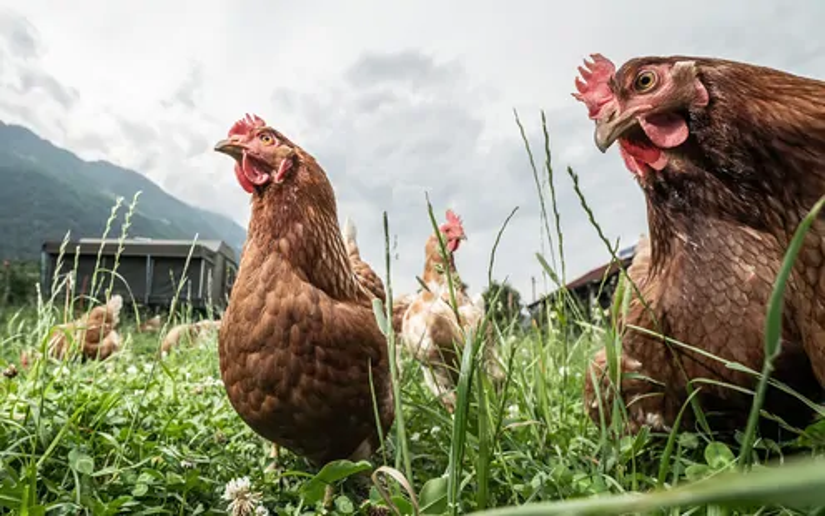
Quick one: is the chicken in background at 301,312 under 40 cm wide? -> Yes.
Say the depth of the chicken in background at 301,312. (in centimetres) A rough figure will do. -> 80 cm.
